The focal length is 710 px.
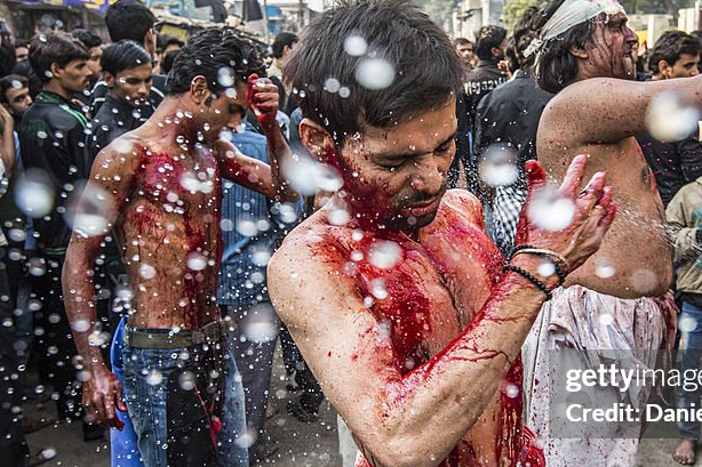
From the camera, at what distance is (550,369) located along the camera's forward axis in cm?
273

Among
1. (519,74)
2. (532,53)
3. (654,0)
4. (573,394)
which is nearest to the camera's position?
(573,394)

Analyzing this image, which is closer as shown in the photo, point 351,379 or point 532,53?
point 351,379

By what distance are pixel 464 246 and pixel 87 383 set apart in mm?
1712

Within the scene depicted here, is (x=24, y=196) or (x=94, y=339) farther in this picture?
(x=24, y=196)

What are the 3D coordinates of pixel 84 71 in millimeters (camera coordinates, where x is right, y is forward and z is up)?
(-1829, 5242, 1121)

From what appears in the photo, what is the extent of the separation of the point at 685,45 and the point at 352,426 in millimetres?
4911

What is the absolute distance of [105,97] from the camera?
17.0ft

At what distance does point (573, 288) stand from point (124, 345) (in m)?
1.72

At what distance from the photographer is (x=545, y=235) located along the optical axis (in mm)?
1271

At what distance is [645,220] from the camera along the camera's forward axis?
2681 mm

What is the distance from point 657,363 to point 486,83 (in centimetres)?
339

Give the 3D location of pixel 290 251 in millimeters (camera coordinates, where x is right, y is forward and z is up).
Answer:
(-121, 1505, -39)

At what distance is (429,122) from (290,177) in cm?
183

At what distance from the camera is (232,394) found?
9.53ft

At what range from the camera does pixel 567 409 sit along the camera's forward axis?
2.66 metres

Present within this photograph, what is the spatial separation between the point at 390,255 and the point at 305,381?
3.85 meters

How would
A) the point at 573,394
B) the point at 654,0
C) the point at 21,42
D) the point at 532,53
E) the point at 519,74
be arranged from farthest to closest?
the point at 654,0 > the point at 21,42 > the point at 519,74 > the point at 532,53 > the point at 573,394

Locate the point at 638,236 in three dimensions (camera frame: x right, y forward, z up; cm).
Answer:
(111, 264, -1)

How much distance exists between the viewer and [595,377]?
8.61 ft

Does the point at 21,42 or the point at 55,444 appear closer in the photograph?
the point at 55,444

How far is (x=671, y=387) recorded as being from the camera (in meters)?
4.66

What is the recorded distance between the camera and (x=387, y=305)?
1478 millimetres
